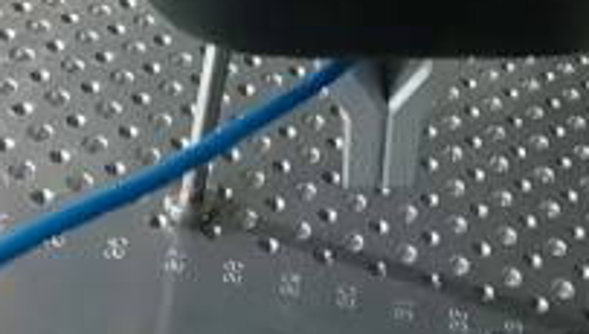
<question>Looking at this photo, what's the depth of the plain thin post seen at (201, 129)? Round it.</question>
<answer>29 cm</answer>
<question>Give me the depth of pixel (367, 233). Round it.</question>
<answer>33 cm</answer>
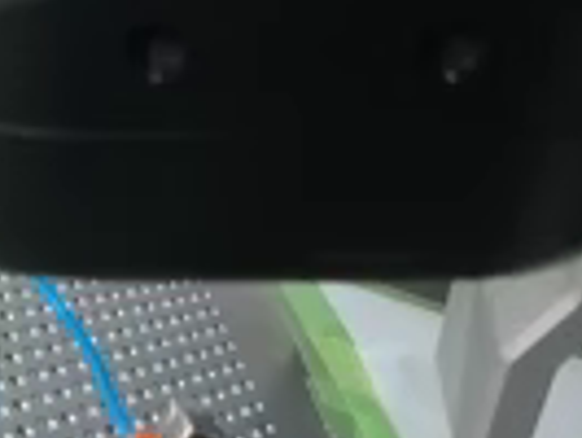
<question>Looking at this photo, what's the depth of pixel (269, 326)? Round it.</question>
<answer>71 cm</answer>
<question>Give me the depth of pixel (220, 313). Round it.</question>
<answer>70 cm</answer>
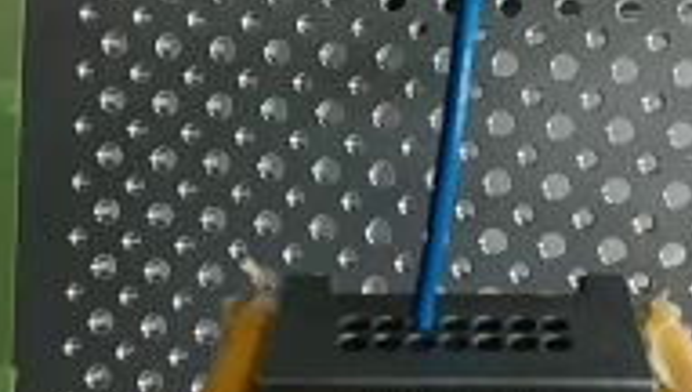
<question>Looking at this photo, what's the depth of pixel (668, 136)? Round it.</question>
<answer>35 cm</answer>
<question>Give me the depth of pixel (81, 252). Round it.</question>
<answer>40 cm</answer>
